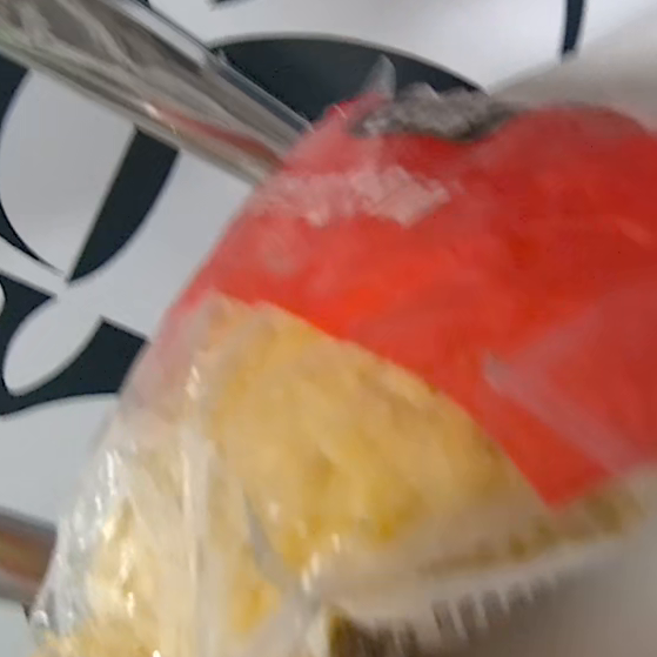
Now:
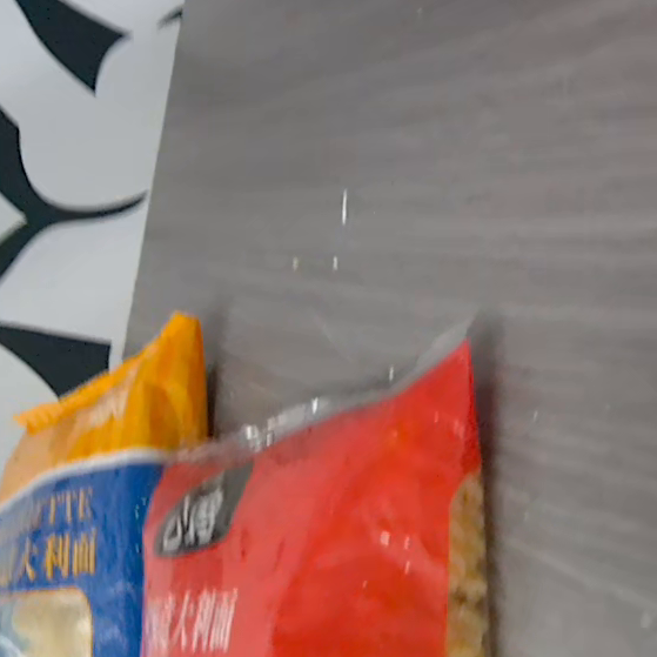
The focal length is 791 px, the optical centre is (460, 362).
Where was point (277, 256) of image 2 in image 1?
out of view
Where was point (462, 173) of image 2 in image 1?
out of view
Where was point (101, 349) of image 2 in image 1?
out of view
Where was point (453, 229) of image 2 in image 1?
out of view
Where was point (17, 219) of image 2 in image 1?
out of view
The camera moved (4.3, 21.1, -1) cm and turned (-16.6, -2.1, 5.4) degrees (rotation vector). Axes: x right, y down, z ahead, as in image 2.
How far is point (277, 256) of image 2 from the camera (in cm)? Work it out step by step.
In image 1: out of view, so can't triangulate
Depth ~ 31.1 cm
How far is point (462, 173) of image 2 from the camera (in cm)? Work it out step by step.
In image 1: out of view, so can't triangulate
Depth ~ 21.9 cm
